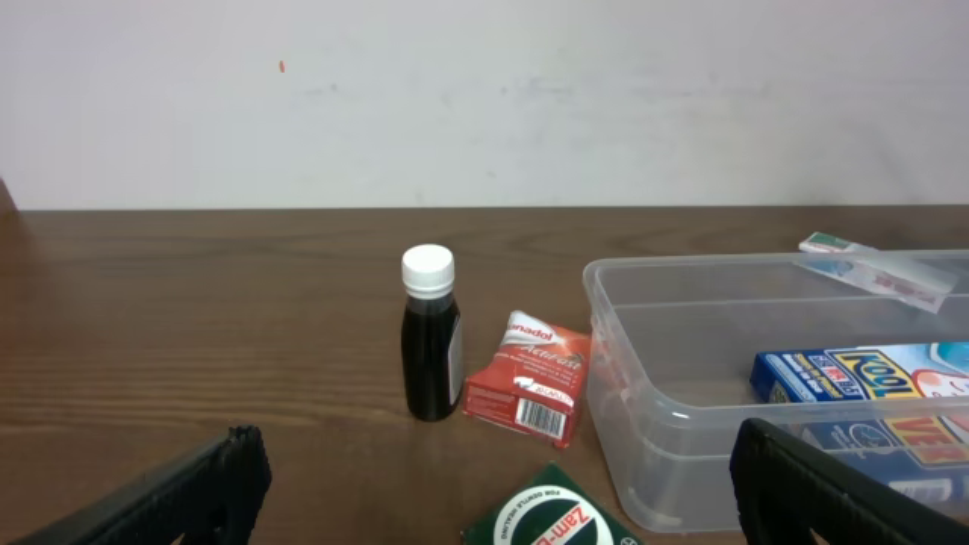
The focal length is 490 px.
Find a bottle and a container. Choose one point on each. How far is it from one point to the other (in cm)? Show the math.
Bottle: pixel (432, 317), depth ≈ 28.3 cm
Container: pixel (691, 312), depth ≈ 31.8 cm
Difference in the image plane ≈ 16.4 cm
Depth difference = 31.8 − 28.3 = 3.5 cm
Distance = √(difference in the image plane² + depth difference²) = √(16.4² + 3.5²) = 16.8 cm
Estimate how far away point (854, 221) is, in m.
0.58
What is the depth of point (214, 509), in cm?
7.9
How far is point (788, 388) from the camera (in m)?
0.30
